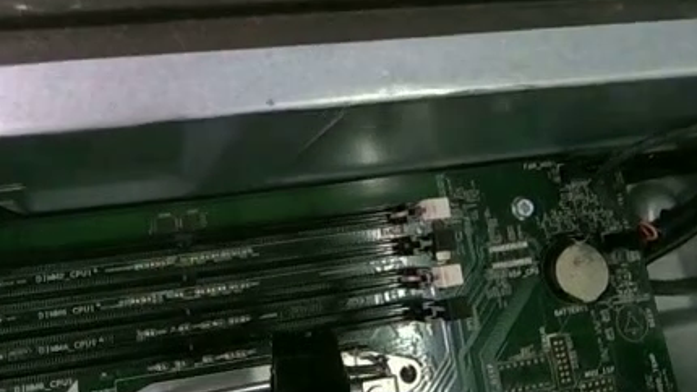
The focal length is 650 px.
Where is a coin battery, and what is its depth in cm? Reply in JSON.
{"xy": [582, 269], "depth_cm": 21.6}
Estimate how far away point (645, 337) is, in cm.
22.1
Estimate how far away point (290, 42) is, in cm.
6.4
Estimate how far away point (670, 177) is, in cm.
25.6
